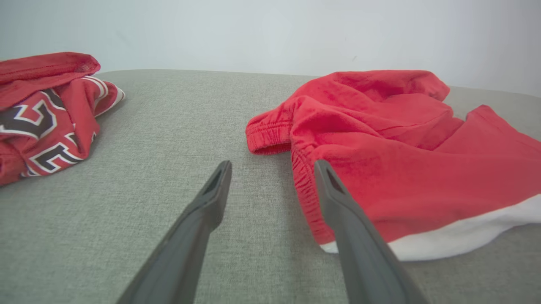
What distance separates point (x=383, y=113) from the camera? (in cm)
21.3 cm
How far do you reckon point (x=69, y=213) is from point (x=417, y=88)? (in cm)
39.0 cm
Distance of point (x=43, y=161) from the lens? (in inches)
6.8 in
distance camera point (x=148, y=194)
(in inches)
6.7 in
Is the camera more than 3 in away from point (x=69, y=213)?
Yep
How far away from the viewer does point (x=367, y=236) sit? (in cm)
6.7 cm
